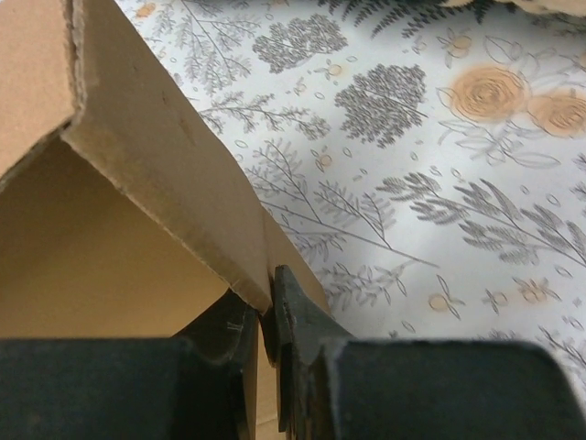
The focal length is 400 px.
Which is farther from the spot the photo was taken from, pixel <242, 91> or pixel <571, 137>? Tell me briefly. Pixel <242, 91> is further.
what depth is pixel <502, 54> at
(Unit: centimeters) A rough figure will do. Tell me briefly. It's 24 cm away.
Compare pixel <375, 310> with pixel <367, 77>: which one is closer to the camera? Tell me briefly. Looks like pixel <375, 310>.
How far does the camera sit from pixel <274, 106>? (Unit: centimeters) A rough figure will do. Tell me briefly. The camera is 28 cm from pixel <274, 106>.
